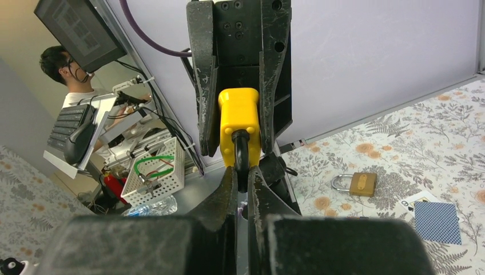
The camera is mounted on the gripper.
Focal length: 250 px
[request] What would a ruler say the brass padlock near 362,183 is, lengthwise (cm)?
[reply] 10.4 centimeters
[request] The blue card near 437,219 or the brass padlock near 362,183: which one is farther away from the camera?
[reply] The brass padlock
